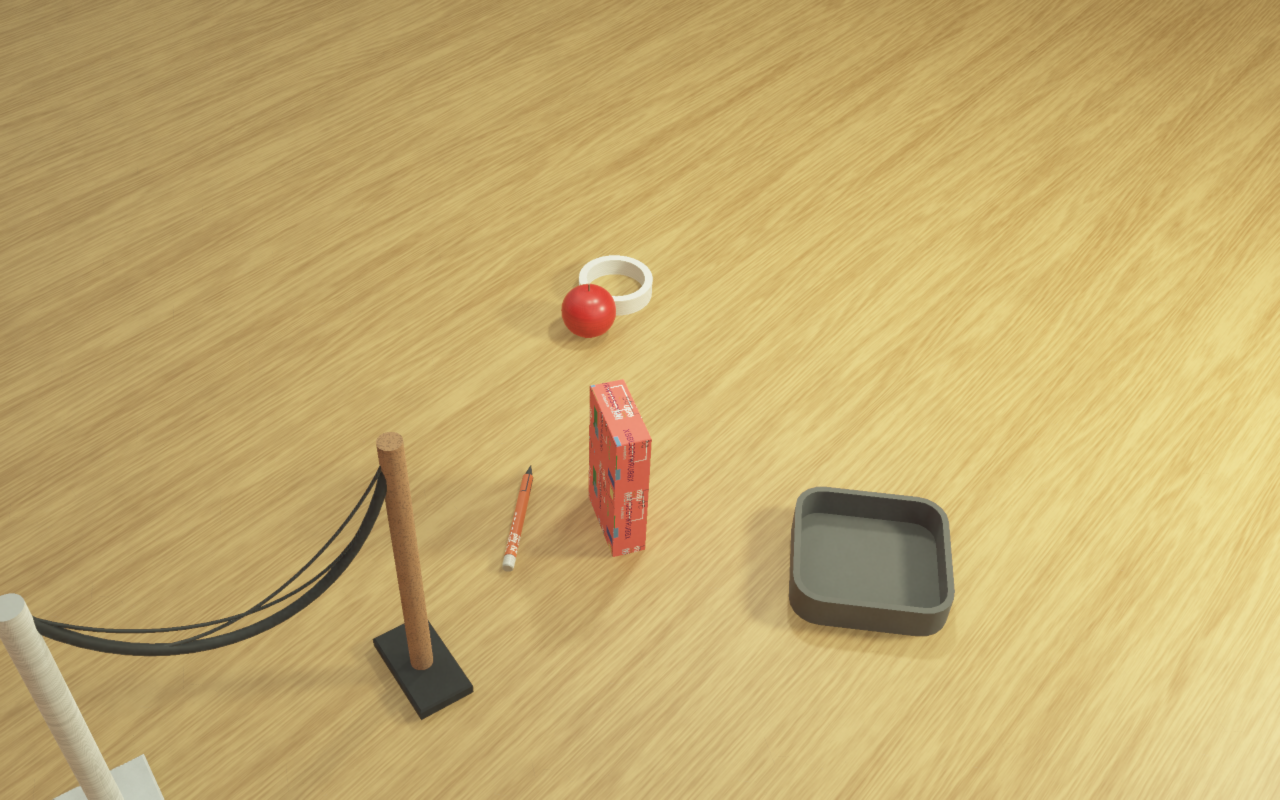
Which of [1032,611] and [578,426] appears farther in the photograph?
[578,426]

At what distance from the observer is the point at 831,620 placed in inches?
49.33

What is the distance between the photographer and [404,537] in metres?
1.052

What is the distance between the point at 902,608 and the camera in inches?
48.48

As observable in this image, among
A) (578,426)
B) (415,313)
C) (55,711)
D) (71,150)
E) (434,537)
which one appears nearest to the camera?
(55,711)

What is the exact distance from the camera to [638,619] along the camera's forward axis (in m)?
1.257

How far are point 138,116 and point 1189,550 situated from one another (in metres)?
1.582

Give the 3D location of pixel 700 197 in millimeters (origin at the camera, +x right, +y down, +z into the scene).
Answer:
(87, -292, 1797)

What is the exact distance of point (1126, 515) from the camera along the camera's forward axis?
138.3 cm

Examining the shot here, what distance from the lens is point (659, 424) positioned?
1.459m

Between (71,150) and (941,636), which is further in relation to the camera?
(71,150)

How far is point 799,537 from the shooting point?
129.3cm

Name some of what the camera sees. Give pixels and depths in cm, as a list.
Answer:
- box (618,467): 121.8 cm
- tray (871,561): 131.8 cm

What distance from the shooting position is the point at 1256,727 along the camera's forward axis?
1192mm

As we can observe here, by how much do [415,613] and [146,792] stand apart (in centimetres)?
27.5

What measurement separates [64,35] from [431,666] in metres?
1.443

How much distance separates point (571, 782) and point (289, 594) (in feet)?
1.015

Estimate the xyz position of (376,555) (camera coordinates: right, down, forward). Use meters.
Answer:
(-0.276, 0.163, 1.304)
